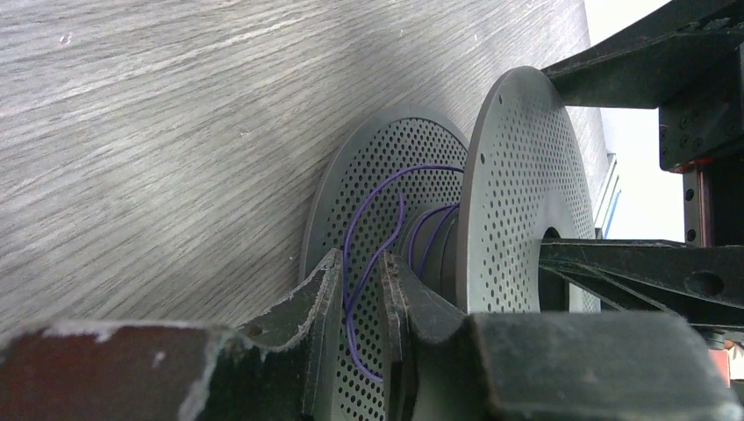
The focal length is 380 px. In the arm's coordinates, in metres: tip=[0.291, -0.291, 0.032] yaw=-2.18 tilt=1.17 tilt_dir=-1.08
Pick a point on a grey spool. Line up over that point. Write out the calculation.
Grey spool: at (406, 138)
Where the gripper would land: (363, 257)
Error right in the picture: about 0.048 m
Error up in the picture: about 0.061 m
Picture right, in the arm's axes = (cos(yaw), sin(yaw)) = (cos(-2.18), sin(-2.18)) = (-0.572, -0.820)
Picture up, in the arm's axes = (-sin(yaw), cos(yaw)) = (0.820, -0.572)
Move = error right * picture right + error up * picture up = 0.048 * (-0.572, -0.820) + 0.061 * (0.820, -0.572) = (0.023, -0.074) m
Target = tip + move = (0.291, -0.291) + (0.023, -0.074) = (0.314, -0.365) m
Distance to move = sqrt(0.023^2 + (-0.074)^2) = 0.077 m
Lined up already (within 0.02 m)? 0.077 >= 0.02, so no
